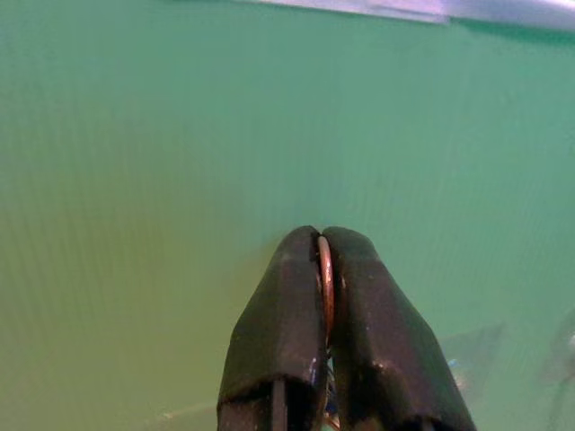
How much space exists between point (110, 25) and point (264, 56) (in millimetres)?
40

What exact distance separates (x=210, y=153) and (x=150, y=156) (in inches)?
0.69

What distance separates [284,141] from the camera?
0.378ft

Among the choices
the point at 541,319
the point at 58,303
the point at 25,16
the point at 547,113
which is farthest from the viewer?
the point at 541,319

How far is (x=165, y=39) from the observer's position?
9.4 cm

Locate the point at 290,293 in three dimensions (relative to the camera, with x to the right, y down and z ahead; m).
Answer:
(0.000, 0.014, 0.066)

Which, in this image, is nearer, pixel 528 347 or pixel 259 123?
pixel 259 123

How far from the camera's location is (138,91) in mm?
99

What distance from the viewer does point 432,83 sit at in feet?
0.396

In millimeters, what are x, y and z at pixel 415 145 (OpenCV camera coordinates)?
(45, -25, 130)

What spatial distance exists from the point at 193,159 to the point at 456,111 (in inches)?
3.64

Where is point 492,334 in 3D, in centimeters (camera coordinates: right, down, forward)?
(10.9, 6.4, 19.6)

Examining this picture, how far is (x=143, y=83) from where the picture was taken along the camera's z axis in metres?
0.098

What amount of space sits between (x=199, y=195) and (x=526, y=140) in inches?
5.10

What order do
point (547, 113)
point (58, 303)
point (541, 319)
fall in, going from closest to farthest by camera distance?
point (58, 303)
point (547, 113)
point (541, 319)

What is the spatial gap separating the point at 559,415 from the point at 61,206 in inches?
13.25

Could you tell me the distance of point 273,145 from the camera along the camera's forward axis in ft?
0.376

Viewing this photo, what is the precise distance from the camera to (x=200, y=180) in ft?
0.375

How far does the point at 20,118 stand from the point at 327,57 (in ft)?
0.281

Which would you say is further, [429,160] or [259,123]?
[429,160]

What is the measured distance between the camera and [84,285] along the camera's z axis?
0.385 ft

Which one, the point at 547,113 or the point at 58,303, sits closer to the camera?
the point at 58,303

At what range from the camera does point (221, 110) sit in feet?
0.349
